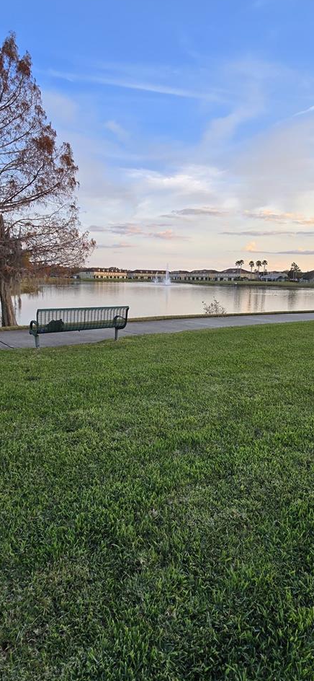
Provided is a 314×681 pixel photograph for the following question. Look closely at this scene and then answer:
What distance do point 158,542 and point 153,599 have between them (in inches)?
14.4

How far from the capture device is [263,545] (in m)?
2.03

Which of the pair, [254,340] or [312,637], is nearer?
[312,637]

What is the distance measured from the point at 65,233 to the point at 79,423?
11.0 meters

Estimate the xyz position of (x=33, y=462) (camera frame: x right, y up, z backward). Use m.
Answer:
(-0.91, -0.90, -2.91)

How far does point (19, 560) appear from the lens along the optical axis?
1949mm

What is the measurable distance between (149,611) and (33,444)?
6.03ft

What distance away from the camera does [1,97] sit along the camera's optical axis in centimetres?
1249

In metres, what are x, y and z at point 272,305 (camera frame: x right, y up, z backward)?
(7.15, 2.15, -24.16)

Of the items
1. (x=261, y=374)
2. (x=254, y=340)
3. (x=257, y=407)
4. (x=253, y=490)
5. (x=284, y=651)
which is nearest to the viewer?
(x=284, y=651)

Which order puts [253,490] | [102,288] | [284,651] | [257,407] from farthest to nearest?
[102,288], [257,407], [253,490], [284,651]

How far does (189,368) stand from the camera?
5.79m

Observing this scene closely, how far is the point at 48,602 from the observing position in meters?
1.69

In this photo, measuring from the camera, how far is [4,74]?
40.4 feet

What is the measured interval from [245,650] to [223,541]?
0.57 meters

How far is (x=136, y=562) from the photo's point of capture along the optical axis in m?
1.93

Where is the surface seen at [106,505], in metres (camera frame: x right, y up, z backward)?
(-0.30, -0.99, -2.37)

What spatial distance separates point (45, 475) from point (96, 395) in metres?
1.77

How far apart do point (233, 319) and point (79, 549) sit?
1204 cm

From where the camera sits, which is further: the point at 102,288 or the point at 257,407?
the point at 102,288

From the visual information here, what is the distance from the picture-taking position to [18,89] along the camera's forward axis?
1263 cm

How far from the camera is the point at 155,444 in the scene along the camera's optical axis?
3.15 meters

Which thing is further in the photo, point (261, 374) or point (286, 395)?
point (261, 374)
